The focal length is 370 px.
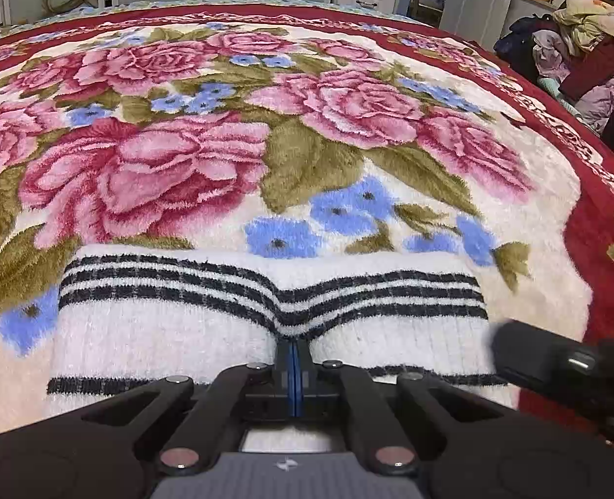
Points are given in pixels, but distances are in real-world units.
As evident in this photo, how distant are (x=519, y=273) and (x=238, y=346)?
233 mm

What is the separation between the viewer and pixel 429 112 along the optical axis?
45.9 centimetres

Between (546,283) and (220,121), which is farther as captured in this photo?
(220,121)

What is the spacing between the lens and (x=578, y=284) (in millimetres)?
260

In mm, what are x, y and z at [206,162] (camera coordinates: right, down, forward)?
(-87, -76, 304)

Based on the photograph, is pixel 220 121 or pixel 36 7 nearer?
pixel 220 121

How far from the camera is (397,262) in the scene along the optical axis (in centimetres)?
17.8

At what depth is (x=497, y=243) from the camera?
279 mm

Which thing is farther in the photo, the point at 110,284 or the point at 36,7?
the point at 36,7

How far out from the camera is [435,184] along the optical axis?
332 millimetres

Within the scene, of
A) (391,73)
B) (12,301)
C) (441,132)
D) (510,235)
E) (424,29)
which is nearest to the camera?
(12,301)

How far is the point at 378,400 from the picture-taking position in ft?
0.259

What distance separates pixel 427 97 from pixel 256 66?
26.6 centimetres

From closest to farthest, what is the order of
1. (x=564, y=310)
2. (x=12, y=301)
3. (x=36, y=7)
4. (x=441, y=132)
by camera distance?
(x=12, y=301) → (x=564, y=310) → (x=441, y=132) → (x=36, y=7)

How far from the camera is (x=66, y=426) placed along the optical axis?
5.7 centimetres

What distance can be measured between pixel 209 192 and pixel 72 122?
8.90 inches

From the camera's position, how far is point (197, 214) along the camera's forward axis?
0.256m

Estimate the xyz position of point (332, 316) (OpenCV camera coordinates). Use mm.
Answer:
(11, 29, 157)

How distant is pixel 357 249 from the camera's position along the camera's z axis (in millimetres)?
252

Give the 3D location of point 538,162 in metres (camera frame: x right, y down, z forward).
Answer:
(0.326, -0.125, 0.428)

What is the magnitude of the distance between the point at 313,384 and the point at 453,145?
0.383 m

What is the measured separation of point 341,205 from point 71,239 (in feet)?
0.678

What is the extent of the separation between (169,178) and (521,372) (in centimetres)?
27.8
